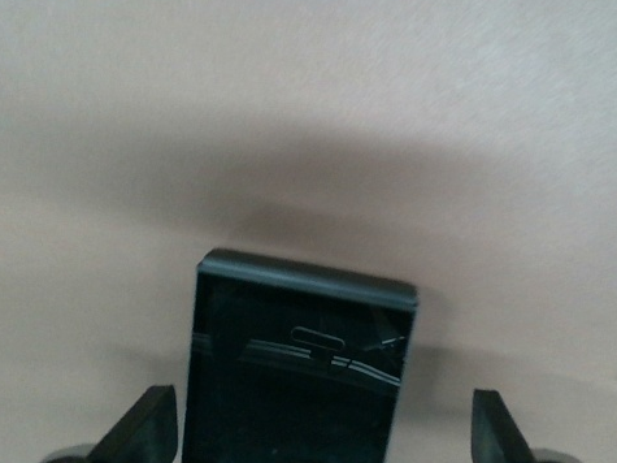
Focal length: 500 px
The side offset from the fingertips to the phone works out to 9 mm to the left.
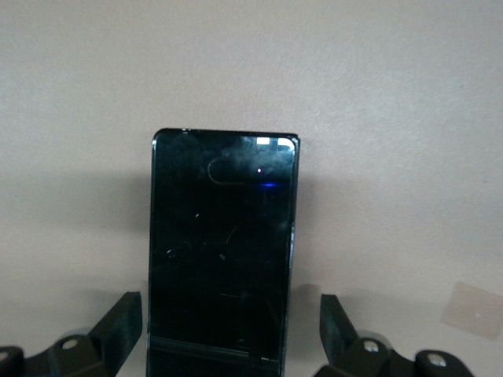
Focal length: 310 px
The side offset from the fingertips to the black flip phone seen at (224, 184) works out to 2 mm to the left.
